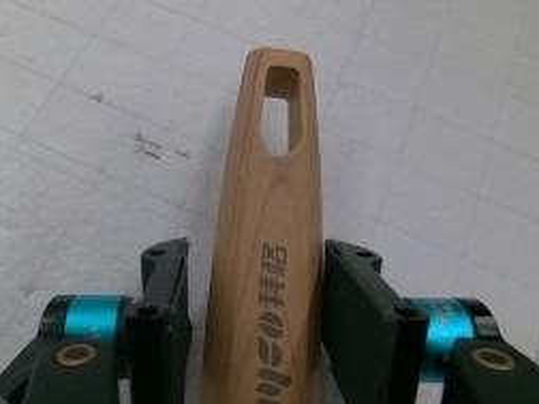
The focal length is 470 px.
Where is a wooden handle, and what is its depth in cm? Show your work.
Position in the image: (259, 366)
Edges: (212, 279), (318, 284)
Apparent size = √((318 - 212)² + (284 - 279)²) = 106 px
True size ≈ 1.9 cm
Distance from the camera = focal length × true size / apparent size = 470 × 1.9 / 106 = 8.4 cm
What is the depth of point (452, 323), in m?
0.07
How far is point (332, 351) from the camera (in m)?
0.09
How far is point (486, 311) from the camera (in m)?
0.08
